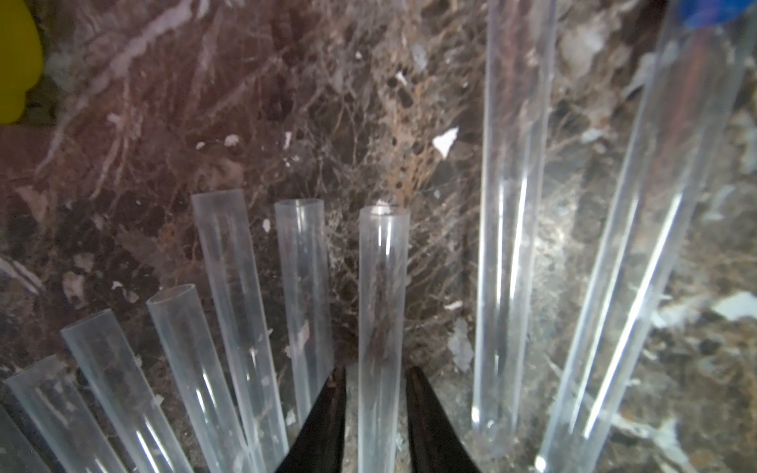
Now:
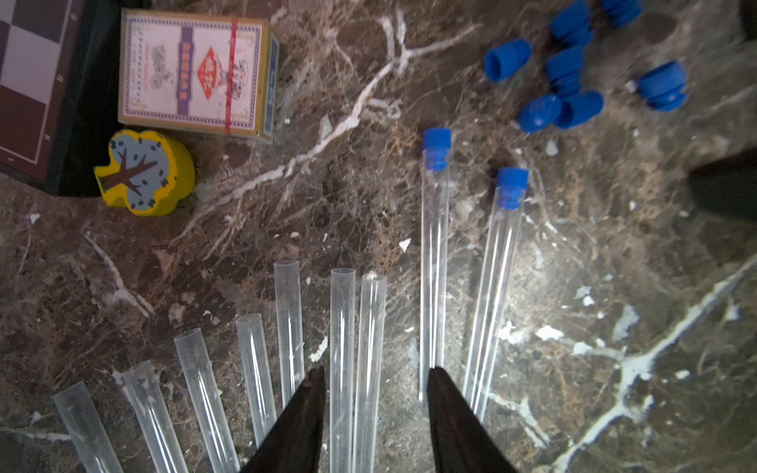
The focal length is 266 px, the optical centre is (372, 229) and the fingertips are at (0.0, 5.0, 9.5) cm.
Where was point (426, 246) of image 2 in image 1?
[492, 141]
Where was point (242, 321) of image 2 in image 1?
[159, 299]
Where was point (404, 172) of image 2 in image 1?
out of view
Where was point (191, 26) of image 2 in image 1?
out of view
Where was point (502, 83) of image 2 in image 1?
out of view
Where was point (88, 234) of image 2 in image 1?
out of view
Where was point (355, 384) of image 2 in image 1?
[357, 392]
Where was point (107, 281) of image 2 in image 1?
out of view
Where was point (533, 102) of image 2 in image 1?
out of view
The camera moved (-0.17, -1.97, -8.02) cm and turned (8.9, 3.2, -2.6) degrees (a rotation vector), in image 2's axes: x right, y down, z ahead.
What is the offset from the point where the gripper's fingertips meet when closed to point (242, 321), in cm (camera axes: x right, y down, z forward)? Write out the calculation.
In image 1: (159, 299)
Lens distortion: small
With the camera's turn undone = (159, 299) rotated by (-8.9, -3.2, 2.6) degrees = (116, 339)
Parallax in x = 116 - 242 = -126 px
Pixels from centre = 116 - 372 = -256 px
Depth = (focal length · move right - pixels from centre · move ahead) / parallax = (266 · (-0.17) - (-256) · (-8.02)) / (-126) = (-45.22 - 2053.12) / (-126) = -2098.34 / (-126) = 16.7 cm
Right of the camera ≈ -8.2 cm
Down from the camera ≈ 5.4 cm
Offset = (right, down, depth) - fingertips = (-8.2, 5.4, 16.7) - (0.0, 5.0, 9.5) = (-8.2, 0.4, 7.2) cm
Would closing now pinch that exact spot? no
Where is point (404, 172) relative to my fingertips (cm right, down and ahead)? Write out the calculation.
In image 1: out of view, so can't triangulate
Depth by eye ≈ 16.2 cm
Right of the camera ≈ 1.9 cm
Down from the camera ≈ -3.2 cm
Offset = (right, down, depth) - fingertips = (1.9, -3.2, 16.2) - (0.0, 5.0, 9.5) = (1.9, -8.2, 6.7) cm
Would closing now pinch that exact spot? no
